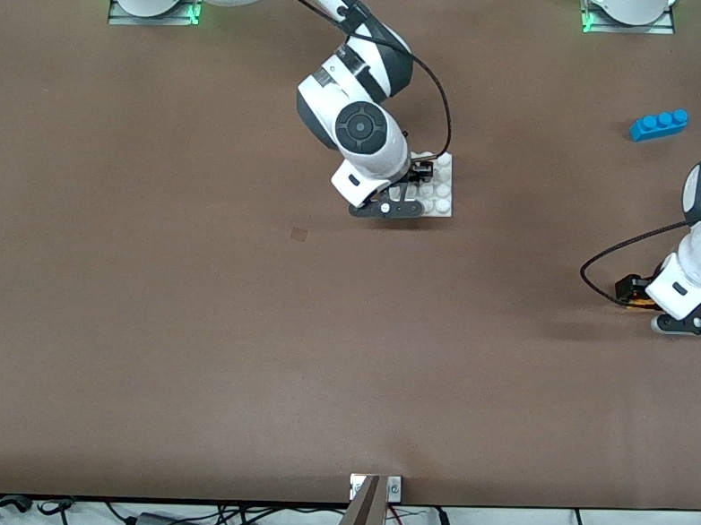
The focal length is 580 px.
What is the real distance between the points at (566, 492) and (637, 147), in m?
0.66
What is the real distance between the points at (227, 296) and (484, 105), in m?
0.63
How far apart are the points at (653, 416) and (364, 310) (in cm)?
53.1
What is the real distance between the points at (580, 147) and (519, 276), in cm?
29.8
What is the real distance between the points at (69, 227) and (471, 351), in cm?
79.1
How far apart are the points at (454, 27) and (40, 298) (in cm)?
97.8
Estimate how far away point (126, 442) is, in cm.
99.1
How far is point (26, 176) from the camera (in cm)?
114.8
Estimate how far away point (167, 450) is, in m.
0.98
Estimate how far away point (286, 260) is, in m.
1.10
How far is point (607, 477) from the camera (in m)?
0.97
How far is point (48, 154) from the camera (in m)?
1.17
